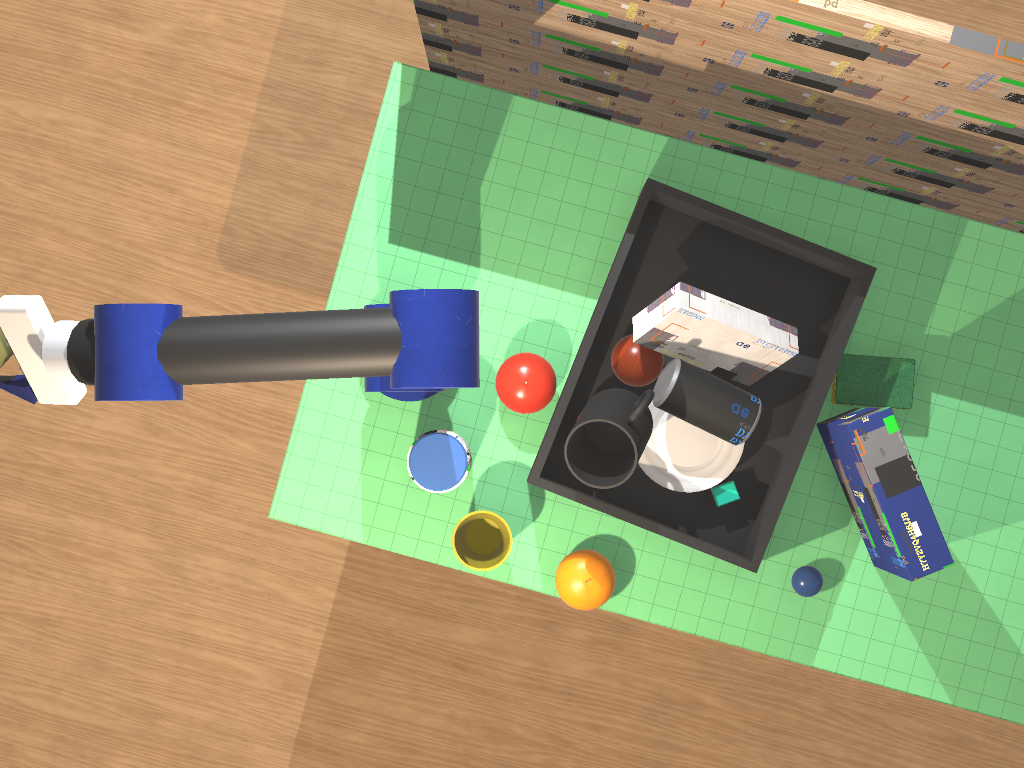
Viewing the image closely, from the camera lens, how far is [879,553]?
2.752 meters

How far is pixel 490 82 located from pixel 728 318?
3.214 ft

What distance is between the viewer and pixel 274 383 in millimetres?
3753

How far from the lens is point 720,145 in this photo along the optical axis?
3562mm

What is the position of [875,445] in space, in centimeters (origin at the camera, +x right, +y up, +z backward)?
(41.8, -7.1, -258.2)

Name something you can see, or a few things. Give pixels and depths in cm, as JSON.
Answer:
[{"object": "mug", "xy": [609, 437], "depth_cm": 277.5}, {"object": "ball", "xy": [636, 363], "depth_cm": 278.8}]

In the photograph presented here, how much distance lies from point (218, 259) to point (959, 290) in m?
1.392

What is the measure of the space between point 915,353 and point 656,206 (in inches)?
14.91

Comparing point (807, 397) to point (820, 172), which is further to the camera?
point (820, 172)

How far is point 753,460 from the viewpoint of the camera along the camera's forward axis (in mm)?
2851

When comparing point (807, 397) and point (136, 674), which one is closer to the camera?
point (807, 397)

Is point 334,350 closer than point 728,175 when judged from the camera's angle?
Yes

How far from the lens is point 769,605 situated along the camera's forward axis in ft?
9.355

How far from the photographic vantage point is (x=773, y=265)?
2.855 m

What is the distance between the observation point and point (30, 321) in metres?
2.470

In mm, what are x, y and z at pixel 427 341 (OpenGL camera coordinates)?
(-89, 45, -2368)

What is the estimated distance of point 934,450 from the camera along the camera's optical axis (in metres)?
2.854

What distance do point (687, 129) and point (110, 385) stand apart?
134.8cm
